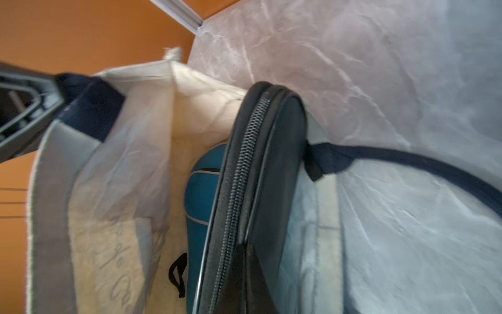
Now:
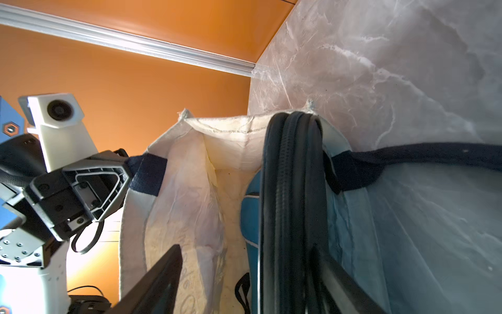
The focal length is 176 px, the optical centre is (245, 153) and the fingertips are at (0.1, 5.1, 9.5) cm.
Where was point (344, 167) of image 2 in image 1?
[320, 155]
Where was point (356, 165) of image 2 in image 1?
[331, 155]
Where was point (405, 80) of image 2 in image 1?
[373, 102]
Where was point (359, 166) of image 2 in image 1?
[334, 156]
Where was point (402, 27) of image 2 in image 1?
[379, 62]
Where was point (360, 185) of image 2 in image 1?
[331, 171]
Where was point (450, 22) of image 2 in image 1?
[410, 73]
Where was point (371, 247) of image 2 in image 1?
[335, 218]
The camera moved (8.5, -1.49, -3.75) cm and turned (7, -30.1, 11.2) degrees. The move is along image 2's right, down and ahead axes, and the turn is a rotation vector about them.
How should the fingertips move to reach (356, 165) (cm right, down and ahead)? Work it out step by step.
Same point in image 1: (331, 155)
Lens distortion: small
Corrected for the turn = (331, 155) rotated by (-7, 30.1, -11.2) degrees = (508, 145)
Disparity in x = 508 - 356 = 152 px
Pixels from centre = 508 - 245 = 263 px
Depth = (focal length × move right - pixels from centre × move ahead) / disparity = (176 × 8.5 - 263 × (-3.75)) / 152 = (1496 - (-986.25)) / 152 = 2482.25 / 152 = 16.3 cm
Right of the camera = (x - centre x) × depth / focal length = (356 - 245) × 16.3 / 176 = 10.3 cm
Down from the camera = (y - centre y) × depth / focal length = (165 - 153) × 16.3 / 176 = 1.1 cm
Offset = (right, down, depth) - fingertips = (10.3, 1.1, 16.3) - (0.1, 5.1, 9.5) = (10.2, -4.0, 6.8) cm
Between the fingers? no
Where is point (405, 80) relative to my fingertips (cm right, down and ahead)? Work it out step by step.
Same point in image 1: (373, 102)
Lens distortion: small
Corrected for the turn = (373, 102) rotated by (-7, 30.1, -11.2) degrees = (589, 34)
Disparity in x = 589 - 405 = 184 px
Pixels from centre = 589 - 245 = 344 px
Depth = (focal length × move right - pixels from centre × move ahead) / disparity = (176 × 8.5 - 344 × (-3.75)) / 184 = (1496 - (-1290)) / 184 = 2786 / 184 = 15.1 cm
Right of the camera ≈ 13.7 cm
Down from the camera ≈ -5.9 cm
Offset = (right, down, depth) - fingertips = (13.7, -5.9, 15.1) - (0.1, 5.1, 9.5) = (13.6, -11.0, 5.6) cm
Between the fingers? no
